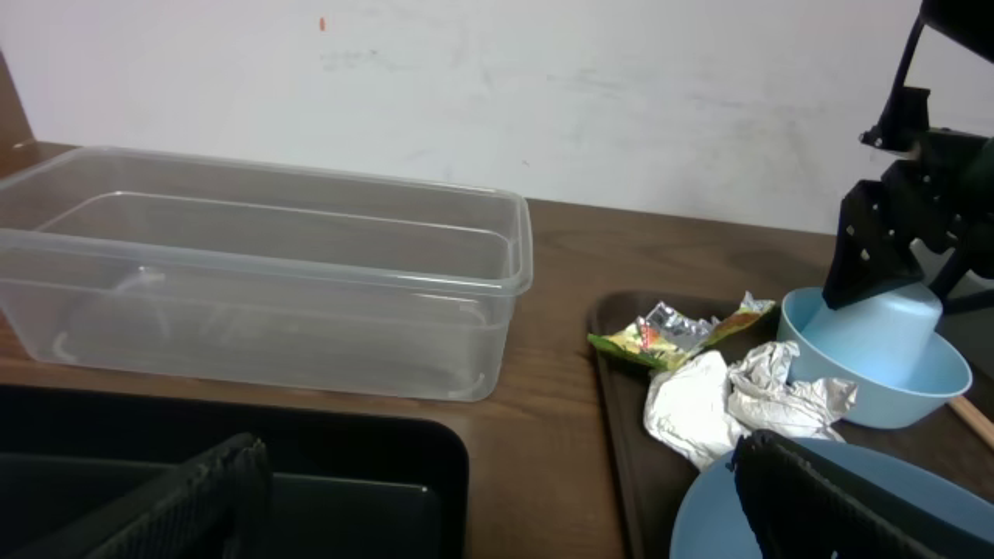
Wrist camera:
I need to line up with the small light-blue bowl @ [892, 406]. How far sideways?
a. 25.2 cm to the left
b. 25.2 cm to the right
b
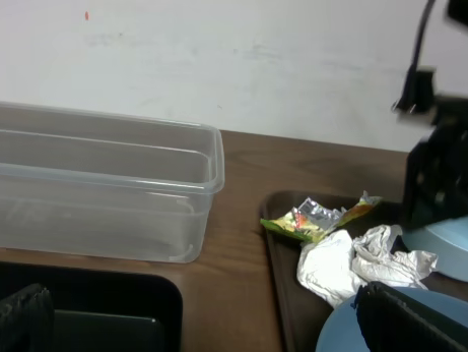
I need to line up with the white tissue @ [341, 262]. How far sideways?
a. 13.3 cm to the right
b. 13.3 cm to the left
a
